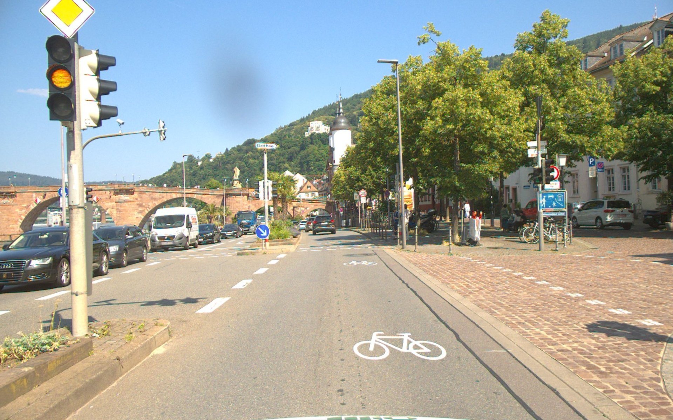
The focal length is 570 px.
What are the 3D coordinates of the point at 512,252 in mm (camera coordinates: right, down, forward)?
(5799, 1479, 19297)

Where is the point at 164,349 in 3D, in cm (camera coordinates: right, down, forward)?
(-199, 154, 636)

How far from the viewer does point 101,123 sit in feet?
20.8

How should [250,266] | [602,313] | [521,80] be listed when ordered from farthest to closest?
1. [521,80]
2. [250,266]
3. [602,313]

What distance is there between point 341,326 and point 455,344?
63.2 inches

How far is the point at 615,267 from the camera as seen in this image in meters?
12.9

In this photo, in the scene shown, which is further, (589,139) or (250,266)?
(589,139)

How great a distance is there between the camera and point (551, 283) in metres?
10.8

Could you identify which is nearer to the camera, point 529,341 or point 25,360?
point 25,360

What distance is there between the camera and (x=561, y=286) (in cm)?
1052

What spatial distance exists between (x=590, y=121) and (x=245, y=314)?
24.9 metres

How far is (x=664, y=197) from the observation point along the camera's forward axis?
29095mm

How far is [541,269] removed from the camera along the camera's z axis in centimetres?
1311

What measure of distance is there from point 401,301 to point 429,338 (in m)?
2.78

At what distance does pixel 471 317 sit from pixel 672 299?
11.8 ft

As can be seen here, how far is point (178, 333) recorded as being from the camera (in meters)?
7.29

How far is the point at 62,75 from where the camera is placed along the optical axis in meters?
5.93

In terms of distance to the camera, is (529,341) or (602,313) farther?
(602,313)

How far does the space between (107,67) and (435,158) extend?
19.6 metres

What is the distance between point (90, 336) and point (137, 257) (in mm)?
16887

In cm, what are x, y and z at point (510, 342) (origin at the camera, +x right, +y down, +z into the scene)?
(193, 149, 649)

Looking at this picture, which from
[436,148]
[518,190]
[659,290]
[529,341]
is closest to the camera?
[529,341]

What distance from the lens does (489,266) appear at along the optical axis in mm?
14444
